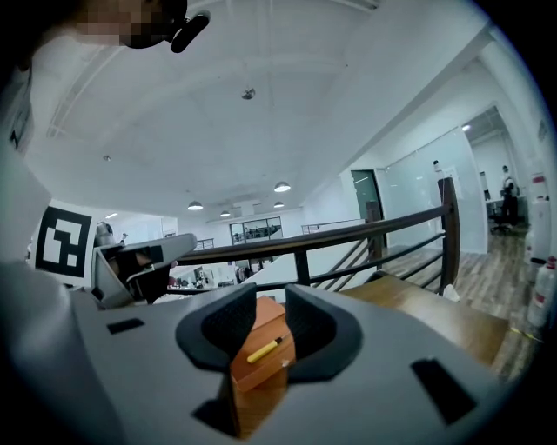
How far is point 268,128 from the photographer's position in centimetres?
262.7

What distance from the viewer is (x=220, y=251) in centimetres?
55.1

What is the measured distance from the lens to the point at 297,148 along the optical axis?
349.5 centimetres

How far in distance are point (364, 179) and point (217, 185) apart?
4.94 m

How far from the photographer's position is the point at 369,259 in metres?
1.97

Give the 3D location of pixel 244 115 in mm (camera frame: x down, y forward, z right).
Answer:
(-2133, 2147, -620)

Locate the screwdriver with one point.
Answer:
(263, 349)

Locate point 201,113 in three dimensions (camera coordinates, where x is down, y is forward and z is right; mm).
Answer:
(-2025, 1824, -1372)

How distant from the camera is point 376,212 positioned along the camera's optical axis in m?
1.95

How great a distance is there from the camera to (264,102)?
6.317 ft

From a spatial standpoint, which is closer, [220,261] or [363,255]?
[220,261]

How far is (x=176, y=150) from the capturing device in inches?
96.48

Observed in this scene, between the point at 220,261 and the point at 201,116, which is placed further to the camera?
the point at 201,116

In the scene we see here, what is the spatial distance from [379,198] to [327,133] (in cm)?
239.3

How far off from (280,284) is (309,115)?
3251mm

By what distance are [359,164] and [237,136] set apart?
3314 millimetres

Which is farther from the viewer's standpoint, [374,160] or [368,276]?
[374,160]

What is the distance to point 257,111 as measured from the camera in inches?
83.65
